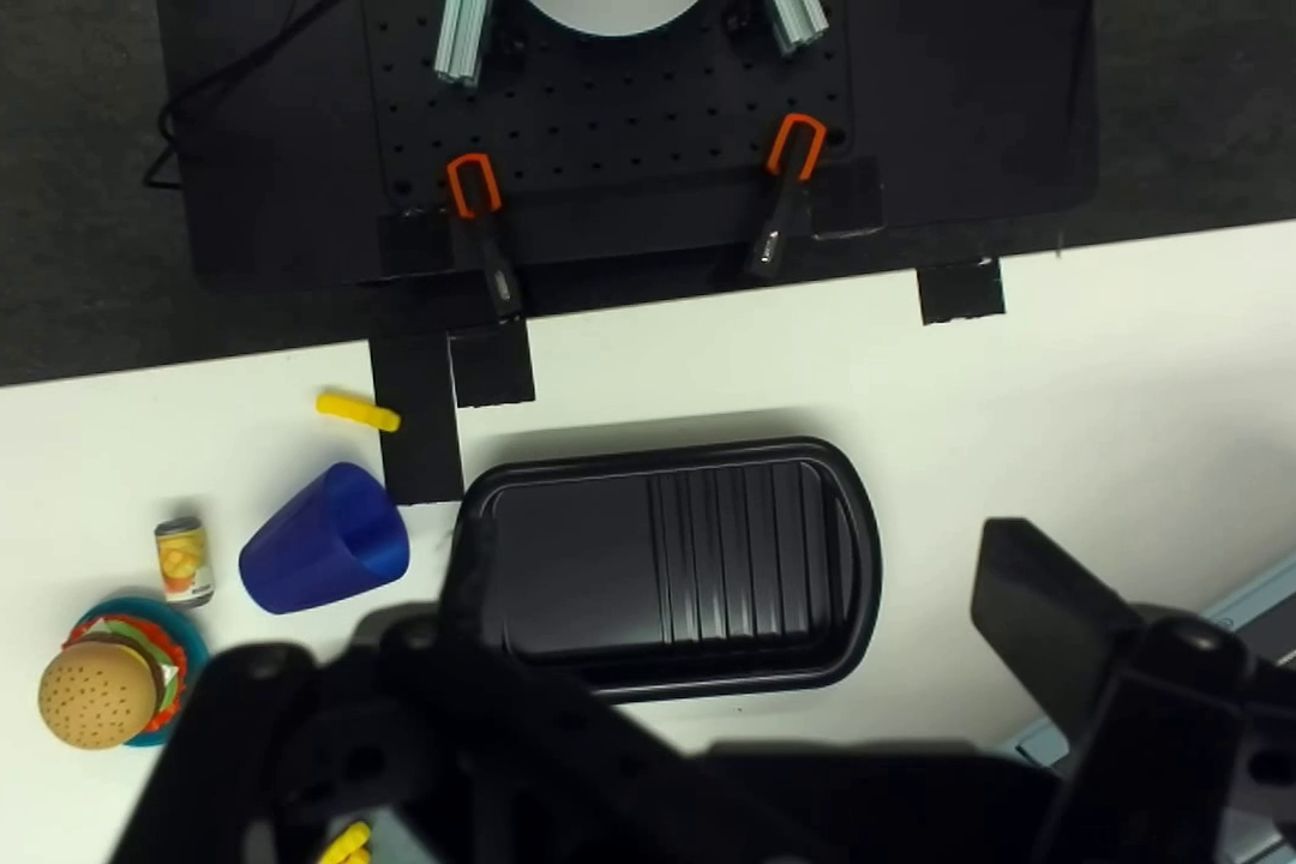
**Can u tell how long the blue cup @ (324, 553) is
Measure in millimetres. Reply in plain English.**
End to end, the blue cup @ (324, 553) spans about 101 mm.

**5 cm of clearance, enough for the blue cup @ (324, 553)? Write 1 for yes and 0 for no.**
0

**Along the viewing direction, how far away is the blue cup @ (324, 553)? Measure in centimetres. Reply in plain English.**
Measured from the camera, the blue cup @ (324, 553) is 50.4 cm away.

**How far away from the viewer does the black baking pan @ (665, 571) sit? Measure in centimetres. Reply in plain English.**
The depth of the black baking pan @ (665, 571) is 55.2 cm.

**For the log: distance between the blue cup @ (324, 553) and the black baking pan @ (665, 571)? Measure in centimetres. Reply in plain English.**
From the blue cup @ (324, 553) to the black baking pan @ (665, 571) it is 20.7 cm.

